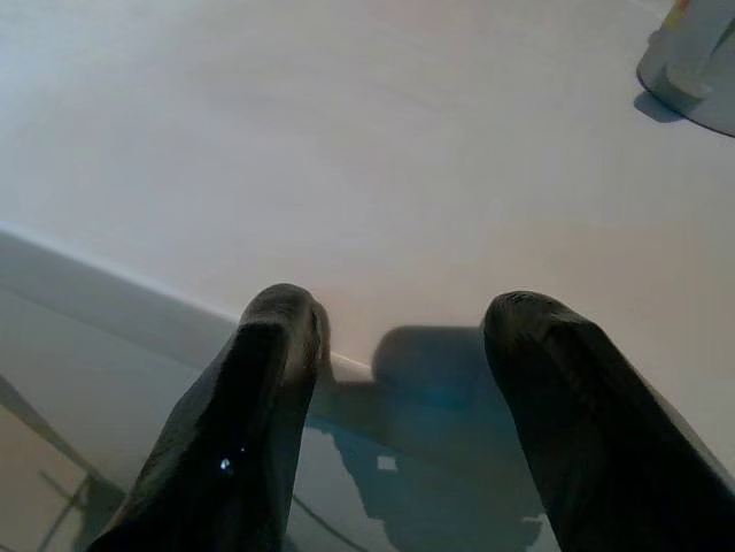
(1) What's the depth to the spot at pixel (395,121)? Give it in mm.
Solution: It's 167 mm away.
(2) Estimate the real-world distance between the spot at pixel (395,405) and the spot at pixel (123,135). Give it in mm.
Solution: Estimated: 117 mm.
(3) Is the spot at pixel (395,405) more remote from the camera than the spot at pixel (686,158)? Answer yes or no.
Solution: No
(4) The spot at pixel (332,365) vs the spot at pixel (329,130): is the first one nearer the camera? Answer yes or no.
Solution: Yes
(5) Camera distance of the spot at pixel (123,135)? Give it in mm.
Solution: Around 145 mm.
